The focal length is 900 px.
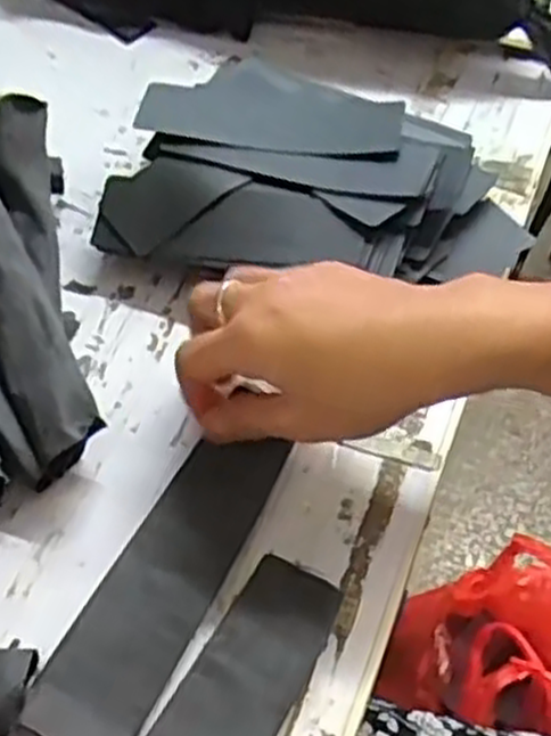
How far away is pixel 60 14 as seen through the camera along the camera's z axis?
2.143ft

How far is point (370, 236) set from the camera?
47.3cm

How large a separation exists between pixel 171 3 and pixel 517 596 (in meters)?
0.651

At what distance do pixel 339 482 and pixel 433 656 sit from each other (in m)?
0.592

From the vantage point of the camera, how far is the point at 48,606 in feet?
1.284

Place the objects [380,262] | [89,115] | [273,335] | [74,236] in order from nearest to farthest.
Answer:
[273,335] < [380,262] < [74,236] < [89,115]

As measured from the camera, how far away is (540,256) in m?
1.583

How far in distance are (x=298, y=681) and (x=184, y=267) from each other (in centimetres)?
23.2

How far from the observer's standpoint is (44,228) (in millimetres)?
473

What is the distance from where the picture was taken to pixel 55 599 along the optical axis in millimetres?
393

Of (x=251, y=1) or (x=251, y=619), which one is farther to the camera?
(x=251, y=1)

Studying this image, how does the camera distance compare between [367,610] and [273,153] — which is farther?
[273,153]

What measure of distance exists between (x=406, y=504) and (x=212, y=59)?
0.348 metres

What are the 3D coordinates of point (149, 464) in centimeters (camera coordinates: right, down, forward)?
(-6.2, 4.8, 43.6)

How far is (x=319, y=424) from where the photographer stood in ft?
1.252

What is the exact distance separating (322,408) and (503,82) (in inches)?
12.98

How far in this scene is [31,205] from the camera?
0.474m

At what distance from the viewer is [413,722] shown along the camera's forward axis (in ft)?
1.712

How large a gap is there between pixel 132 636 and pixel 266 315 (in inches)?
5.76

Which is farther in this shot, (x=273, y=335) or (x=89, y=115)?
(x=89, y=115)

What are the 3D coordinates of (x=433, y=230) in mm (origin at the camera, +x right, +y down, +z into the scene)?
(85, -72, 493)

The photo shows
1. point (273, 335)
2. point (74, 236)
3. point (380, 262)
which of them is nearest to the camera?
point (273, 335)

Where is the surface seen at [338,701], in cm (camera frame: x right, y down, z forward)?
(2.7, 14.1, 36.8)
